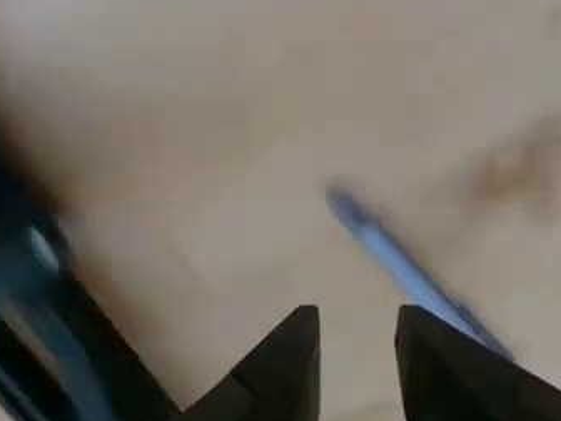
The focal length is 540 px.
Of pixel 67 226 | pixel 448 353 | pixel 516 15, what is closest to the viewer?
pixel 448 353

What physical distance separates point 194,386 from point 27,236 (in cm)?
11.9

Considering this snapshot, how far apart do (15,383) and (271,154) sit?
0.604 ft

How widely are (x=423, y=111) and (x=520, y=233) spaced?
0.235 ft

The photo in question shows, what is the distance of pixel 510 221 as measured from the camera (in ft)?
0.784

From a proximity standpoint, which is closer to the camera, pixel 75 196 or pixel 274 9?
pixel 274 9

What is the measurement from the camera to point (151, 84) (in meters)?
0.246

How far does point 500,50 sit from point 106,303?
0.225 m

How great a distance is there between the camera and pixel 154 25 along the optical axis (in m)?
0.237

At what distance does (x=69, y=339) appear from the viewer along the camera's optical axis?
27.3cm

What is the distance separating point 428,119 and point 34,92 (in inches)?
7.04

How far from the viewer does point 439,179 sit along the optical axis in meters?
0.238

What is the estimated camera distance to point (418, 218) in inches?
9.68

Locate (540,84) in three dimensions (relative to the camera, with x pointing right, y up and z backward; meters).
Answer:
(0.106, 0.051, -0.218)

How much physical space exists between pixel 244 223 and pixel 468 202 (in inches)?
4.09

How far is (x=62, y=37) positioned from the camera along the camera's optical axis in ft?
0.805

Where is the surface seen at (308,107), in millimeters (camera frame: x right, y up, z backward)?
(12, 44, -238)

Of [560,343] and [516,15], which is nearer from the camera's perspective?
[516,15]

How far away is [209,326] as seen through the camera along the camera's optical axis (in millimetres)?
283

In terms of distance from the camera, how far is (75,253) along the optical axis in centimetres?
28.1

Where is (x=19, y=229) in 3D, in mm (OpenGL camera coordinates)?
(-121, -9, -255)

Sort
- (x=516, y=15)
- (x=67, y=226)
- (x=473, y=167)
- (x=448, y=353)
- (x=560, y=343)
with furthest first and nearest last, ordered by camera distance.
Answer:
(x=67, y=226), (x=560, y=343), (x=473, y=167), (x=516, y=15), (x=448, y=353)

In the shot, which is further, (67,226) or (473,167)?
(67,226)
